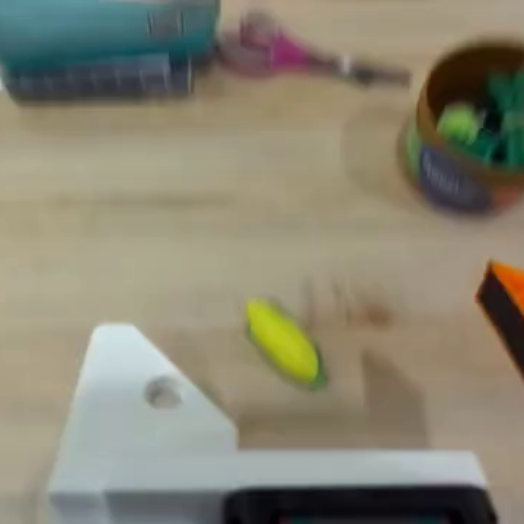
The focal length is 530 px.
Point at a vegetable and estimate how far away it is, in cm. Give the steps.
Pixel: (281, 342)
Edge pixels: (247, 299), (320, 387)
Size in pixels = sqrt((320 - 247)^2 + (387 - 299)^2) = 114 px
Actual size ≈ 9.7 cm
Distance = focal length * actual size / size in pixels = 530 * 9.7 / 114 = 45.1 cm
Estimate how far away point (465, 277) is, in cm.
48.0
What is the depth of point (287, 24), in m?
0.610
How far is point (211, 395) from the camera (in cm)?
44.5
